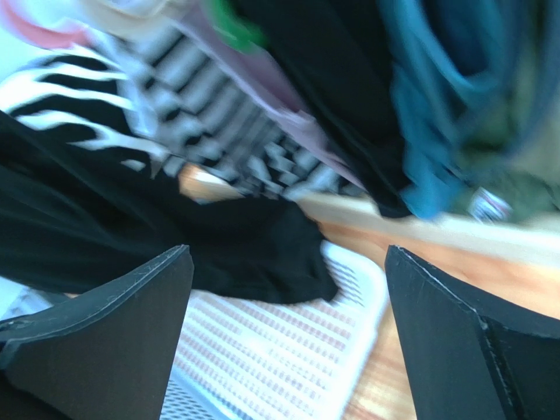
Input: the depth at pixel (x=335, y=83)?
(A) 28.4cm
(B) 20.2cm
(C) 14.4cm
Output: (A)
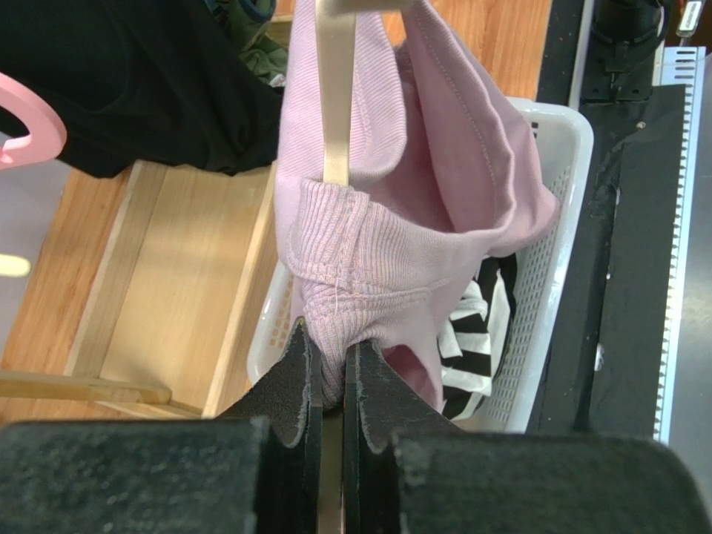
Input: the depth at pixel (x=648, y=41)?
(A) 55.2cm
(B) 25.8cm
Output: (A)
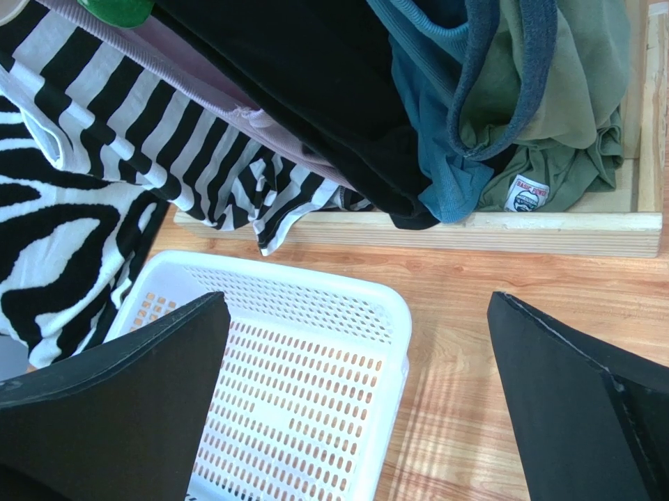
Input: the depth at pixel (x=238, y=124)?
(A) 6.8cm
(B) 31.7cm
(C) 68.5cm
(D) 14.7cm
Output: (B)
